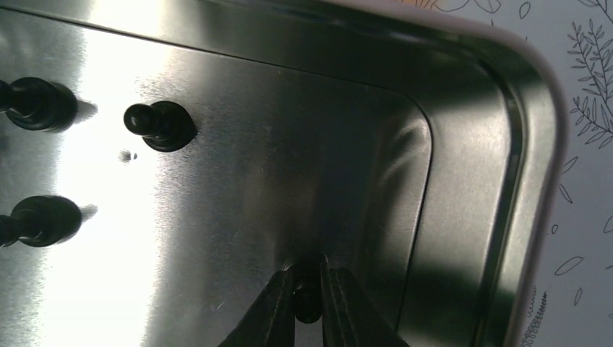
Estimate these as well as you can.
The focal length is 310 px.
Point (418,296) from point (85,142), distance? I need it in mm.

129 millimeters

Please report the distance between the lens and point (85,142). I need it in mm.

102 millimeters

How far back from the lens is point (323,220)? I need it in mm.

110 millimeters

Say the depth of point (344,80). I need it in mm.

108 millimeters

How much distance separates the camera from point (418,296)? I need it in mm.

116 millimeters

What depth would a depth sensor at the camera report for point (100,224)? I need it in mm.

105 millimeters

